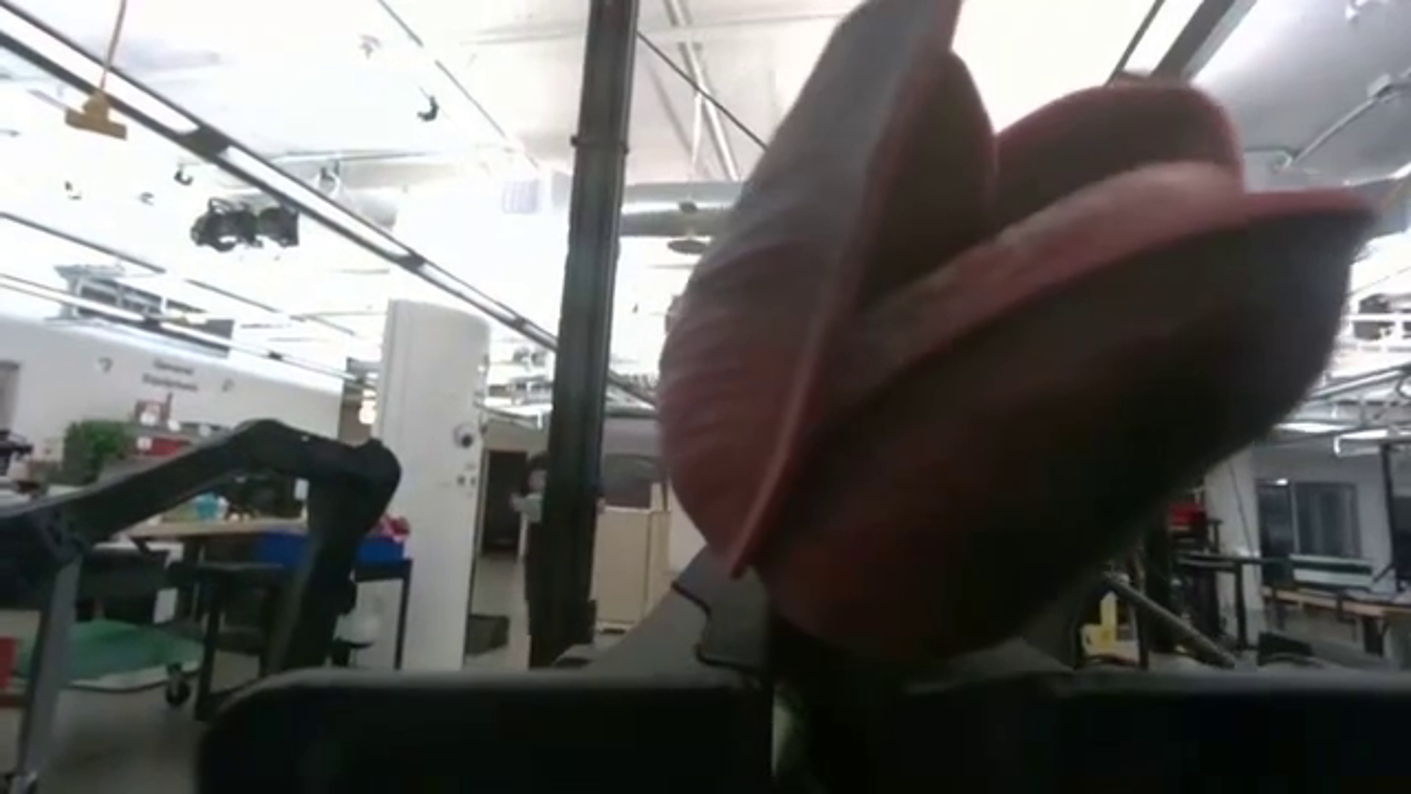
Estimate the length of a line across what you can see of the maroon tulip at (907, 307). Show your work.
True span ≈ 4.9 cm
Edges: (736, 206), (1196, 477)
Span in the image = √((1196 - 736)² + (477 - 206)²) = 534 px
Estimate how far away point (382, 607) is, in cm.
357.7
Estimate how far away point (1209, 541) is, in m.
4.543
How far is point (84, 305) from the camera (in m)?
4.352
